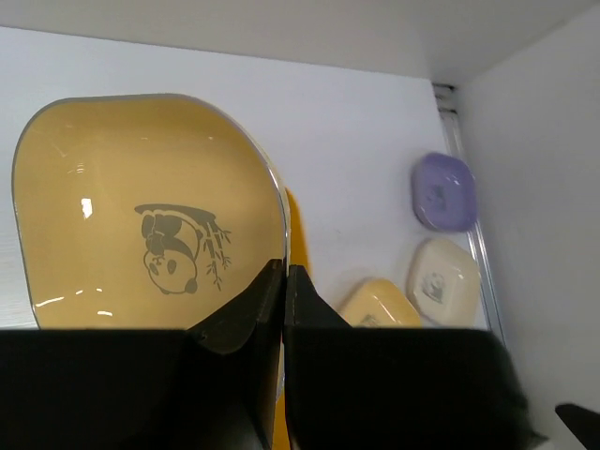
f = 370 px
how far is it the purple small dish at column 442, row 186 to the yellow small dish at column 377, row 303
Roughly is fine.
274 millimeters
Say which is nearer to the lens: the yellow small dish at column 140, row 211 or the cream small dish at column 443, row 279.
the yellow small dish
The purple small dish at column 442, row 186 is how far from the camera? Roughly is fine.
698 millimeters
